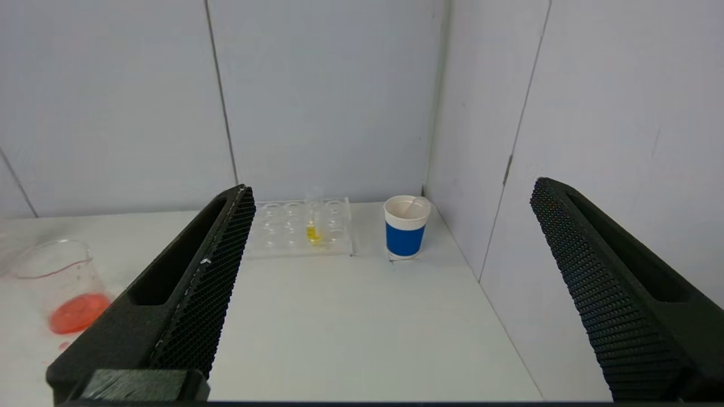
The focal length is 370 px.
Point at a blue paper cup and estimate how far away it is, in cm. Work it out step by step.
Position in the image: (405, 226)
Endpoints: (407, 195), (407, 259)
Span in the image = 259 − 195 = 64 px
Real span ≈ 11.0 cm
Distance = focal length × real span ÷ span in the image = 370 × 11.0 ÷ 64 = 63.6 cm
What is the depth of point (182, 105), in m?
0.660
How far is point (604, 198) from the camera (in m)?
0.329
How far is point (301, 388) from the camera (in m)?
0.440
